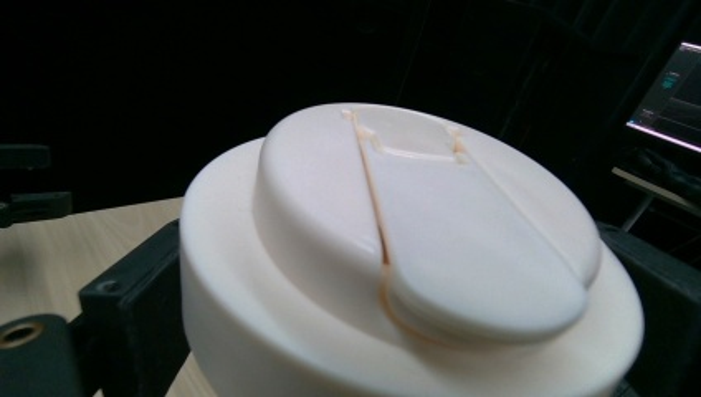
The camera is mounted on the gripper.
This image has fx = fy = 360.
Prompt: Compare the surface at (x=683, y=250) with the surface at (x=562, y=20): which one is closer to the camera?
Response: the surface at (x=562, y=20)

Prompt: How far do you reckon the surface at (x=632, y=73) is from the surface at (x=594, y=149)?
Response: 0.29 metres

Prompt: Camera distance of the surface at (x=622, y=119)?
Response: 1.44 metres

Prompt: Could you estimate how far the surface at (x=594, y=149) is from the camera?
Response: 1.39 metres

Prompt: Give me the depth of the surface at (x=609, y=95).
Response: 1.32 metres

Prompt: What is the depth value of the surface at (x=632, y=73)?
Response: 1.26 metres

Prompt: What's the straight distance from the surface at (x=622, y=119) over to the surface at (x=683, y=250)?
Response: 0.67 metres

